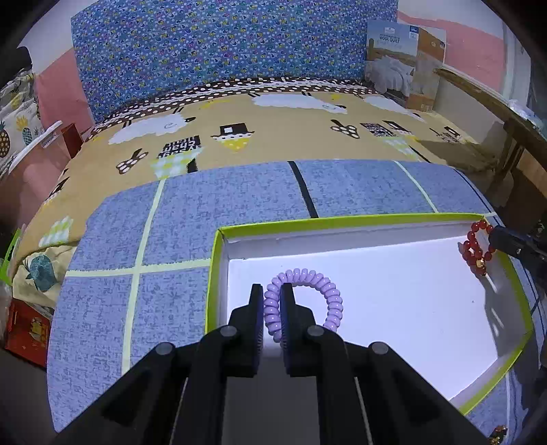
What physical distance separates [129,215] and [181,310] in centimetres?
13.1

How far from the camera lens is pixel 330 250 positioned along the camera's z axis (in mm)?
155

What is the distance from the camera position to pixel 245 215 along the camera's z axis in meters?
0.185

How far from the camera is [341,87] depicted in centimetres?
90.7

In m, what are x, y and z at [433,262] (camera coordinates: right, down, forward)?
(0.147, 0.024, 0.147)

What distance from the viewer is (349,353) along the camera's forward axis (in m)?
0.067

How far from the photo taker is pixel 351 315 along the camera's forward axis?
0.125 meters

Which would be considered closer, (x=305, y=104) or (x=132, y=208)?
(x=132, y=208)

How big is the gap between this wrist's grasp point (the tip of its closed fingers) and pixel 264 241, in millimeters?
34

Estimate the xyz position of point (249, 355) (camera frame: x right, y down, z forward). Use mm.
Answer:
(-8, 42, 65)

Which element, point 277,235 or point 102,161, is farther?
point 102,161

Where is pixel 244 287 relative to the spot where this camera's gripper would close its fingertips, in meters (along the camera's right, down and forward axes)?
(-0.017, 0.001, 0.010)

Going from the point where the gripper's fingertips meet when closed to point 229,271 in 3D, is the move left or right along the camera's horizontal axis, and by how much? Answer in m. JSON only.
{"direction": "left", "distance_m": 0.029}

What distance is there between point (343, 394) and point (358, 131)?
59.2 centimetres

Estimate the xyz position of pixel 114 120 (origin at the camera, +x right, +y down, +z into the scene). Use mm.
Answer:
(-765, -562, 702)

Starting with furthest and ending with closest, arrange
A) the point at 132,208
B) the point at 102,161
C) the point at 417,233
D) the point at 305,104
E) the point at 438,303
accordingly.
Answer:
the point at 305,104 → the point at 102,161 → the point at 132,208 → the point at 417,233 → the point at 438,303

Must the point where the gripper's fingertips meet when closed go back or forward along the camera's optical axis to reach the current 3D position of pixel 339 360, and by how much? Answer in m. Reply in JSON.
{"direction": "back", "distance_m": 0.072}

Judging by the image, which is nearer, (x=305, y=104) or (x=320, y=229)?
(x=320, y=229)

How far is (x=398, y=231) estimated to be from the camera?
151mm

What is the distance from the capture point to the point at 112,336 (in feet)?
0.363

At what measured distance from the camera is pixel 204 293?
0.139 meters

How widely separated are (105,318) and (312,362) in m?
0.158

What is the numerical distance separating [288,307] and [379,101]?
3.686 ft

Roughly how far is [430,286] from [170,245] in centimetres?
22.3

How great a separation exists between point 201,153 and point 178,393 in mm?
423

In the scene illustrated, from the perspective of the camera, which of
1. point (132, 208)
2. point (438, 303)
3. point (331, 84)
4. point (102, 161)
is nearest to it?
point (438, 303)

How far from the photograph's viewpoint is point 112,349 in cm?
10.4
